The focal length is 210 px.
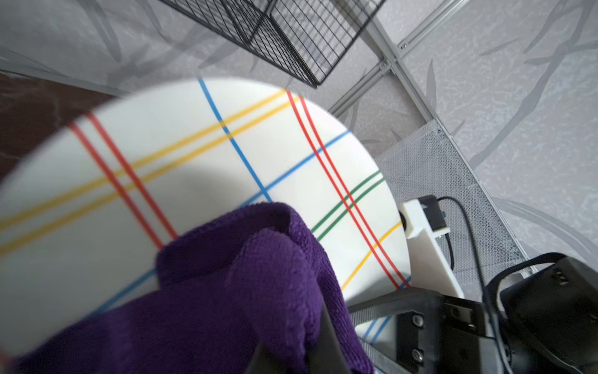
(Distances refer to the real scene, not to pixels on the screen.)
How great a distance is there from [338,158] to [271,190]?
60 mm

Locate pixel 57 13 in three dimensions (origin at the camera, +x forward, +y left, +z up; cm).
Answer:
(29.7, 34.2, 23.0)

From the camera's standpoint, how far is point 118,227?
89 millimetres

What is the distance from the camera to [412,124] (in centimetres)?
62.4

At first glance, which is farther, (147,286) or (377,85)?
(377,85)

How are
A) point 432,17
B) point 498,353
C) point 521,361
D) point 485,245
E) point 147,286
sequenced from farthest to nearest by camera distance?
point 432,17, point 485,245, point 521,361, point 498,353, point 147,286

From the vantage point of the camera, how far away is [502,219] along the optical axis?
1.582ft

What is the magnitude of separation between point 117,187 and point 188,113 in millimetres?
47

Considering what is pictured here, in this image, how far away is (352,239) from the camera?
6.28 inches

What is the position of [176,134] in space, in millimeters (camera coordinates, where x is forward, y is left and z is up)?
(107, 62, 25)

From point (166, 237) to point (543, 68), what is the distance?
2.465 feet

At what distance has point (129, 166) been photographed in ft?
0.31

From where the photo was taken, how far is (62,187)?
83 mm

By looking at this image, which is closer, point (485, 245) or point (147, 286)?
point (147, 286)

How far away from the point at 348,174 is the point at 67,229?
0.15 meters

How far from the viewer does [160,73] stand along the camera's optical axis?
423 millimetres

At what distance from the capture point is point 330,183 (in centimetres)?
15.4

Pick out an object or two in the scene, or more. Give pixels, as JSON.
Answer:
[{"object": "cloth", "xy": [246, 284]}]
